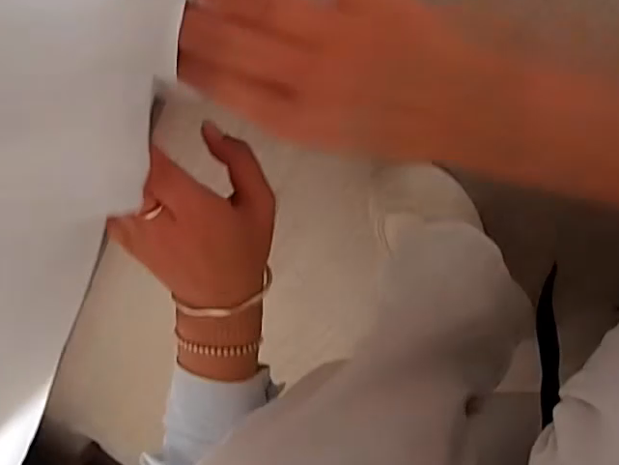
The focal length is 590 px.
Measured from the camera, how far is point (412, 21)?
209mm

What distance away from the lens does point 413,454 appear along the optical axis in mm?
344

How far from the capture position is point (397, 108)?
0.717ft

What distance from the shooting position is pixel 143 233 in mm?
305

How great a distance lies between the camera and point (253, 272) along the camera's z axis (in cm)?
35.2

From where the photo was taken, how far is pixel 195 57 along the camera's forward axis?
0.208 m

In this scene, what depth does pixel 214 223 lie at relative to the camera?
307mm

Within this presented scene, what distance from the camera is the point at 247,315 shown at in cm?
37.5

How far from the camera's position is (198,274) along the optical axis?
32.3 cm
